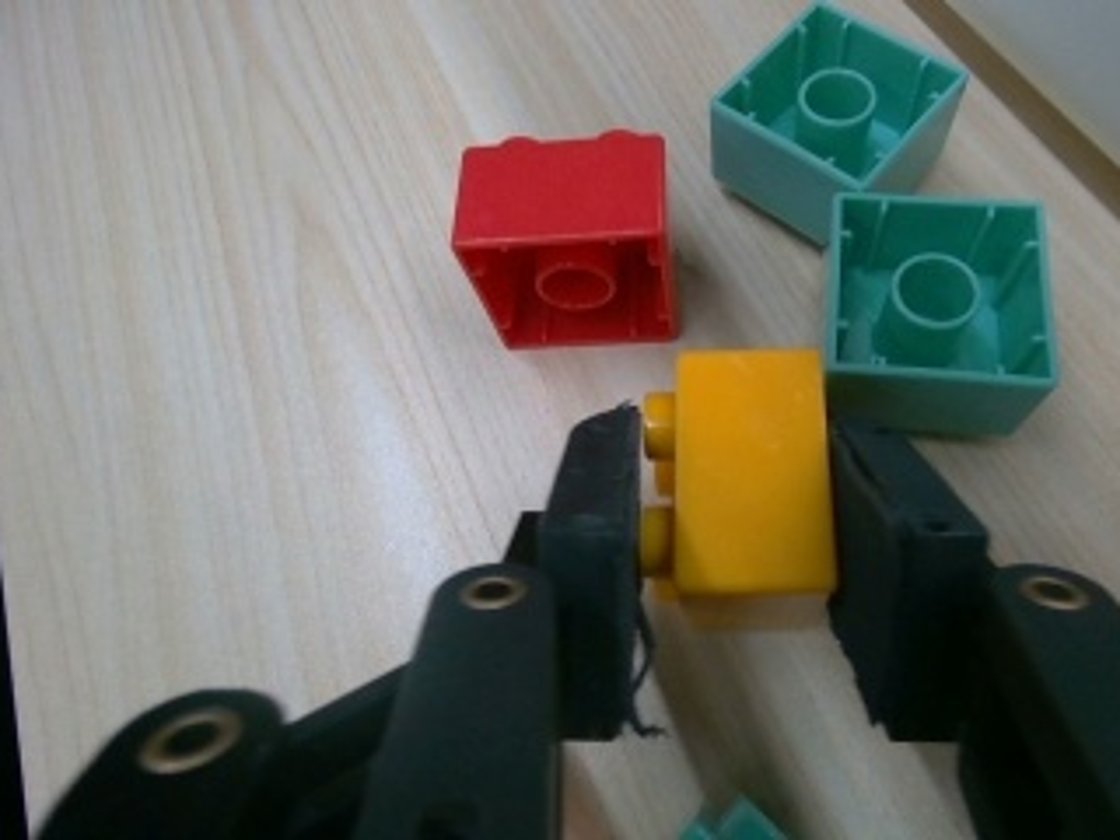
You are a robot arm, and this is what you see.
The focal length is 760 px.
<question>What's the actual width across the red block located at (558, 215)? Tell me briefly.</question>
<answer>Just about 31 mm.</answer>
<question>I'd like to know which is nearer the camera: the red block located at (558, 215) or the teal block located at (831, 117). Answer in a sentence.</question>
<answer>The red block is nearer the lens.</answer>
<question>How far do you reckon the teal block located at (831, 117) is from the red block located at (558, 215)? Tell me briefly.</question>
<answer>About 57 mm apart.</answer>
